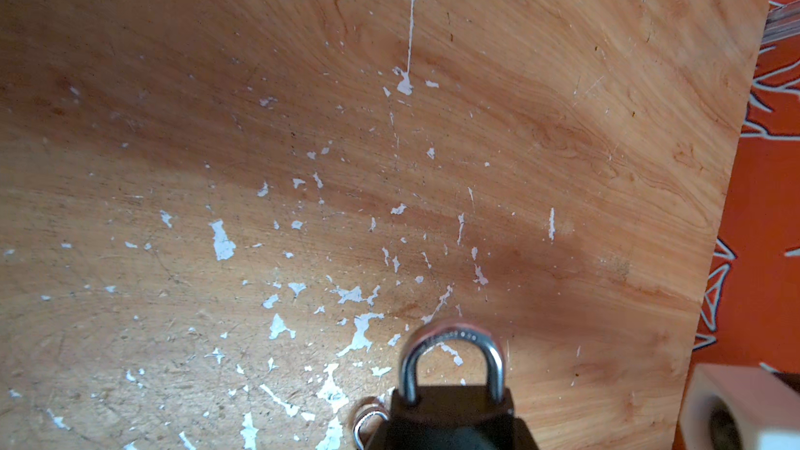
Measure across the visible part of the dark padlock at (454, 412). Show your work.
Actual size ~ 3.2 cm
Opposite edges: (390, 410), (513, 414)
Apparent size = sqrt((513 - 390)**2 + (414 - 410)**2) = 123 px
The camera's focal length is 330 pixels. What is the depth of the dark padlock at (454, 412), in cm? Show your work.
Depth = focal length * actual size / apparent size = 330 * 3.2 / 123 = 8.6 cm
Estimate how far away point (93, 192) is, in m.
0.146
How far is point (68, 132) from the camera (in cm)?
14.0
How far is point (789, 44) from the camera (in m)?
0.538
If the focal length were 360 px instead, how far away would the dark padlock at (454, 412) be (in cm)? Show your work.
Depth = focal length * actual size / apparent size = 360 * 3.2 / 123 = 9.4 cm
